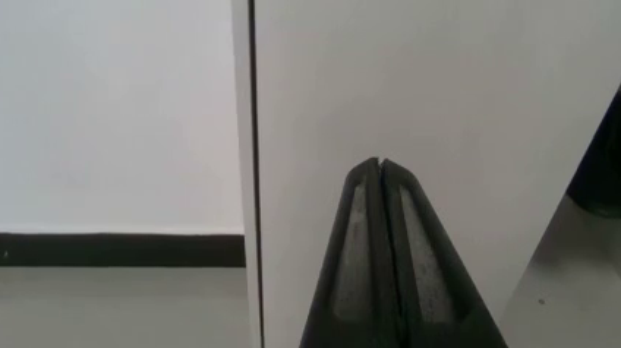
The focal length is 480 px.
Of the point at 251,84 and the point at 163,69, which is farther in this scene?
the point at 163,69

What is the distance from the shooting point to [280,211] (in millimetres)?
373

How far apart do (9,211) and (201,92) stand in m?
0.38

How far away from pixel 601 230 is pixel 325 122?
2.019 ft

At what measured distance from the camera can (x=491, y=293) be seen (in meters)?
0.47

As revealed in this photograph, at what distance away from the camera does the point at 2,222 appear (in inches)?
30.68

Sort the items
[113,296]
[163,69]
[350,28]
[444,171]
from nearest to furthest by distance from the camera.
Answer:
1. [350,28]
2. [444,171]
3. [163,69]
4. [113,296]

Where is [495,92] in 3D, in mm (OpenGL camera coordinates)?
(129, 57, -325)

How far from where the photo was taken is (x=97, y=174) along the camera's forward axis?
0.73 m

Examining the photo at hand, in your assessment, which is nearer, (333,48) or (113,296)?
(333,48)

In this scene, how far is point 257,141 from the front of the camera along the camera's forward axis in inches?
13.00

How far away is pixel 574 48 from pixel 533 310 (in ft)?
1.46

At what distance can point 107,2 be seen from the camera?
0.58 meters

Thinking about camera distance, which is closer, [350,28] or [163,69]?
[350,28]

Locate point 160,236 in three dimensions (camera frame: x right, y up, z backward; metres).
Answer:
(-0.245, -0.103, -0.796)

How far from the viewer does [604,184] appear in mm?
471

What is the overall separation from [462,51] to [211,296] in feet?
2.04

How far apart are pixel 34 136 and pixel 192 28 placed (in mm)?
285

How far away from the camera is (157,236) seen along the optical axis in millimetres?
796

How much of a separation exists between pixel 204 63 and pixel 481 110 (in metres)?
0.40

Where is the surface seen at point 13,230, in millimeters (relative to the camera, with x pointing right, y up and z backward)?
(-474, -92, -787)

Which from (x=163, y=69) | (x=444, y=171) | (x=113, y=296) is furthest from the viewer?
(x=113, y=296)

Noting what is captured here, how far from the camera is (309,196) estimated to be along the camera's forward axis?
367 millimetres
